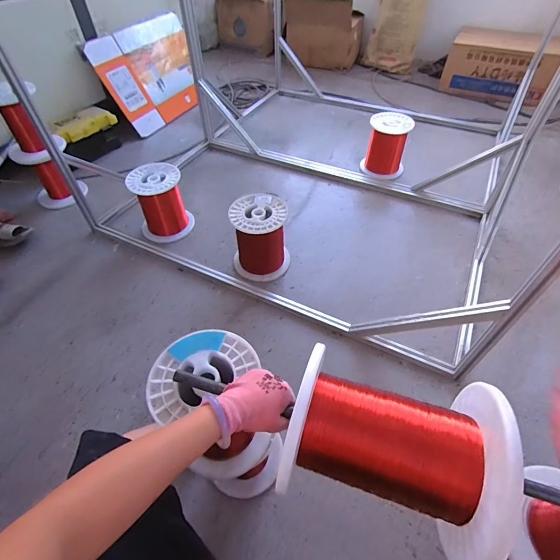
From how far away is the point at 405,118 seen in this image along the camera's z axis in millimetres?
1496

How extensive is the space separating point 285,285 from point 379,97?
1.581 meters

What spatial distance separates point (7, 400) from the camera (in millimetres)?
953

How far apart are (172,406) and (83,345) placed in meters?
0.730

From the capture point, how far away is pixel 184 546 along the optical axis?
18.96 inches

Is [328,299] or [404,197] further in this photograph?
[404,197]

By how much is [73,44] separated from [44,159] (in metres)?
0.608

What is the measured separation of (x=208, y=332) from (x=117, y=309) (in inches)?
26.77

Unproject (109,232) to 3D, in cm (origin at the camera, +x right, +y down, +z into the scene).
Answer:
(-70.1, -19.6, 138.1)

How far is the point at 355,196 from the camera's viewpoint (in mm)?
1550

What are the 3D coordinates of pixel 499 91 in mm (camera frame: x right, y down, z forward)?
(1391, -1198, 2126)

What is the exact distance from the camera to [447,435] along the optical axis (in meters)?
0.395

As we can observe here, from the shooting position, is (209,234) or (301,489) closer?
(301,489)

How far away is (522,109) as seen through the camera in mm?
1651

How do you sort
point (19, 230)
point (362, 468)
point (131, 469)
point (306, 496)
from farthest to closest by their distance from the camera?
point (19, 230) → point (306, 496) → point (362, 468) → point (131, 469)

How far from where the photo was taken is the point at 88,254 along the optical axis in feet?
4.152

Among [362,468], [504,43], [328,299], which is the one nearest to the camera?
[362,468]

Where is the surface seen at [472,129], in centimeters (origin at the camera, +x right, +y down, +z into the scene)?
(106.0, -83.1, 184.5)

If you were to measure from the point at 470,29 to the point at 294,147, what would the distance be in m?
1.427

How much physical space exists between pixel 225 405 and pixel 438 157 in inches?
67.47

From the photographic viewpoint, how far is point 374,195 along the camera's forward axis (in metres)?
1.561

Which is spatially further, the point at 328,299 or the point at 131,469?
the point at 328,299

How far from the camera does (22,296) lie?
118.3 centimetres
